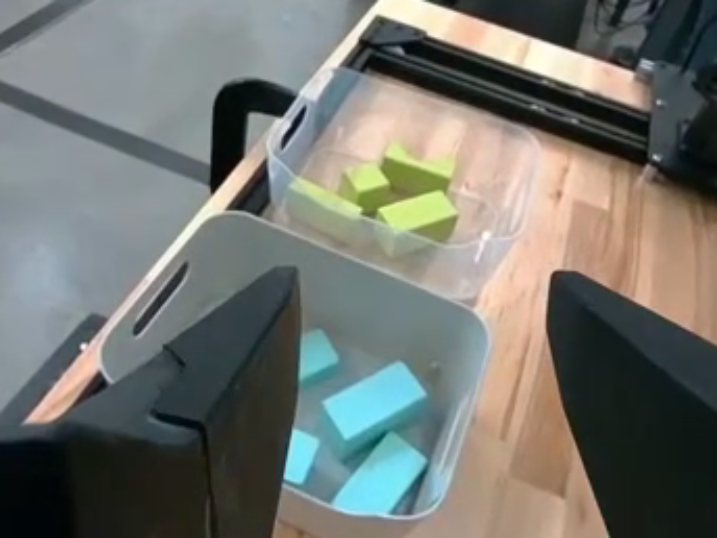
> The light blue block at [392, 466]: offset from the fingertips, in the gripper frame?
0.5 centimeters to the left, 23.0 centimeters down, 21.6 centimeters forward.
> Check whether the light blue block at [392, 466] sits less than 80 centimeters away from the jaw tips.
Yes.
